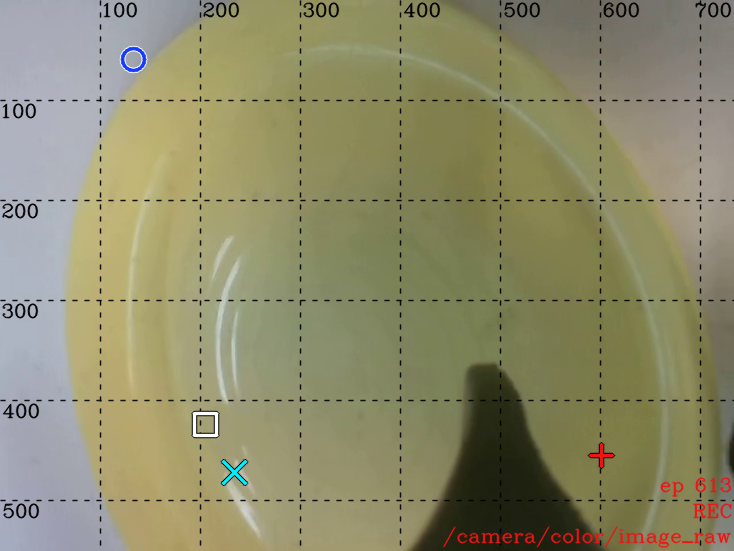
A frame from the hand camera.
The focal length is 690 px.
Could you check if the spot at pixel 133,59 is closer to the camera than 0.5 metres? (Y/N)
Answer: Y
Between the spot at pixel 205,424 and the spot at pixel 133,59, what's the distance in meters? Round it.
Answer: 0.12 metres
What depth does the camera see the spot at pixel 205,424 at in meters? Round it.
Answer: 0.23 metres
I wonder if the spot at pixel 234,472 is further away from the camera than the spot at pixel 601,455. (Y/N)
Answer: Y
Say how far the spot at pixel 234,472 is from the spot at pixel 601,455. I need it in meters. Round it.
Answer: 0.12 metres
